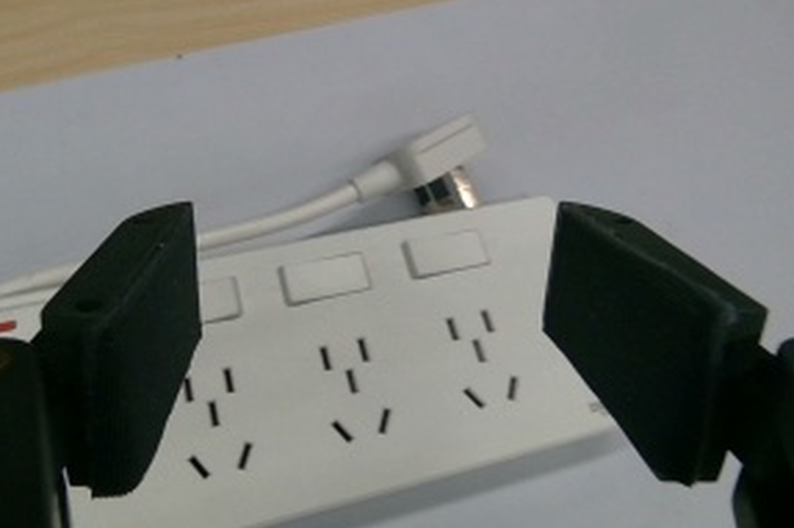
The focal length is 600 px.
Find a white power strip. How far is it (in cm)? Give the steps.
Pixel: (380, 377)
Edges: (280, 246), (349, 502)
Size in the image = sqrt((349 - 280)^2 + (502 - 246)^2) = 265 px
True size ≈ 8.4 cm
Distance = focal length * true size / size in the image = 600 * 8.4 / 265 = 19.0 cm
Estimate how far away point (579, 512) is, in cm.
20.3
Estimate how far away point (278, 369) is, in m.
0.190
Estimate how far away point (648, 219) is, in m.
0.252
